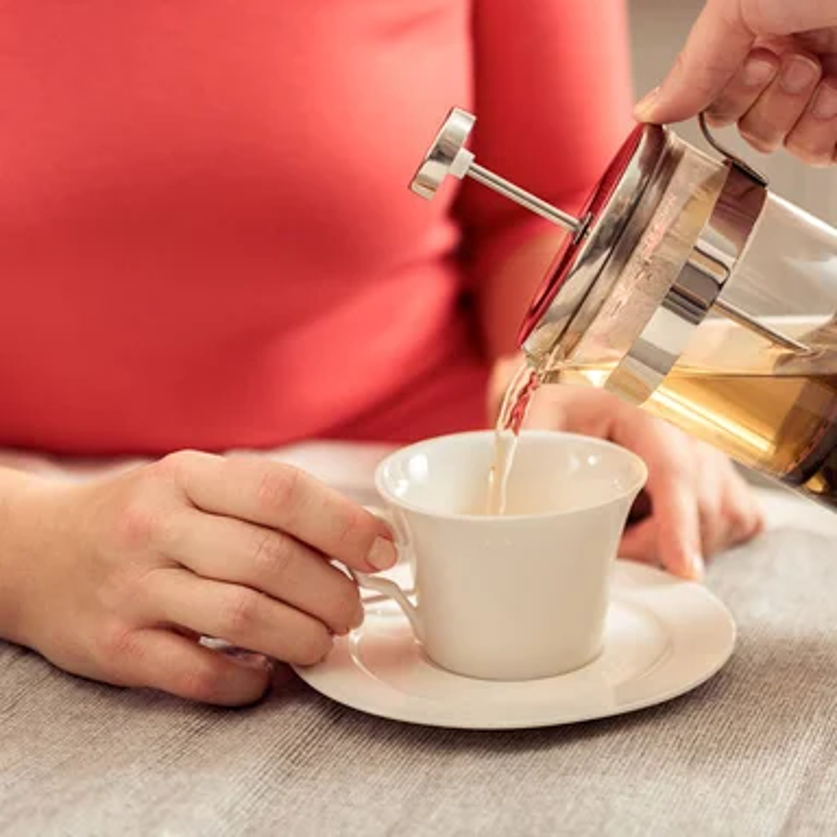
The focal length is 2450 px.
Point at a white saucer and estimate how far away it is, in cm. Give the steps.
Pixel: (615, 683)
Edge pixels: (314, 687), (733, 639)
Apparent size = √((733 − 314)² + (687 − 639)²) = 422 px
True size ≈ 14.7 cm
Distance from the camera = focal length × true size / apparent size = 2450 × 14.7 / 422 = 85.3 cm
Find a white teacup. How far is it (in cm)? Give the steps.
Pixel: (513, 554)
Edge pixels: (445, 668), (572, 434)
Apparent size = √((572 − 445)² + (668 − 434)²) = 266 px
True size ≈ 9.2 cm
Distance from the camera = focal length × true size / apparent size = 2450 × 9.2 / 266 = 84.7 cm
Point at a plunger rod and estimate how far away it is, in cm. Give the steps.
Pixel: (576, 227)
Edge pixels: (467, 171), (803, 354)
Apparent size = √((803 − 467)² + (354 − 171)²) = 383 px
True size ≈ 13.1 cm
Distance from the camera = focal length × true size / apparent size = 2450 × 13.1 / 383 = 83.8 cm
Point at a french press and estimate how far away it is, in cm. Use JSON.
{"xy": [809, 352], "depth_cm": 85.2}
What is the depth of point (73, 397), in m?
1.080
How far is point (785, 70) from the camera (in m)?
0.948
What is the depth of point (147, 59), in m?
1.037
